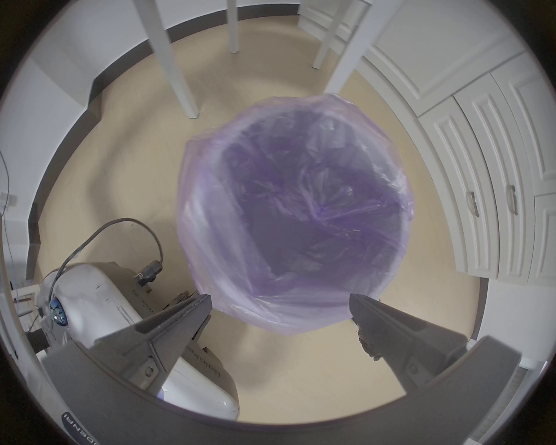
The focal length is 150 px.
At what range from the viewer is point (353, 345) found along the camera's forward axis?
1.248 feet

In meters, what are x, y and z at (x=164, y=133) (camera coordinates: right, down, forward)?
(-0.330, -0.260, 0.334)

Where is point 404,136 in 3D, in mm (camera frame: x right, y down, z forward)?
(527, -359, 453)

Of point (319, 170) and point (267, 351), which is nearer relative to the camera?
point (319, 170)

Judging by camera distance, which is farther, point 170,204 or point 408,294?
point 408,294

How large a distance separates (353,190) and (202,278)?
0.205 m

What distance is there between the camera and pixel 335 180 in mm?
199

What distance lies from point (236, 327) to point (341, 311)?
12.92 inches

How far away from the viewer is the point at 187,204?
0.113 meters

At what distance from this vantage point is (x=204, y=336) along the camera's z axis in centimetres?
32.7

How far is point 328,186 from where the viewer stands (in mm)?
208

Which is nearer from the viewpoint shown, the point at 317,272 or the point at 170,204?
the point at 317,272

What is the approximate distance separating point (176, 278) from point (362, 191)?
1.434 ft

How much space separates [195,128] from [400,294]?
847 millimetres

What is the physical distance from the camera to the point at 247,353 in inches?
13.33

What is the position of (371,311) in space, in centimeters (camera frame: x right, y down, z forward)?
(5.1, 4.8, 6.6)

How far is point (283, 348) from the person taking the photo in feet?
1.154

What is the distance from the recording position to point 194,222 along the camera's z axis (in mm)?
113

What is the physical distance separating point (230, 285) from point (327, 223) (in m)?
0.166

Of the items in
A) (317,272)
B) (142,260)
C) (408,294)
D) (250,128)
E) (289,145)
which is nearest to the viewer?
(250,128)

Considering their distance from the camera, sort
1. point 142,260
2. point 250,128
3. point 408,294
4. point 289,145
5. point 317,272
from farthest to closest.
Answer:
point 408,294 > point 142,260 > point 317,272 > point 289,145 > point 250,128

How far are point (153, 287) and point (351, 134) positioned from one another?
0.529 metres

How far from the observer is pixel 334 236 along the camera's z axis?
21.6 cm
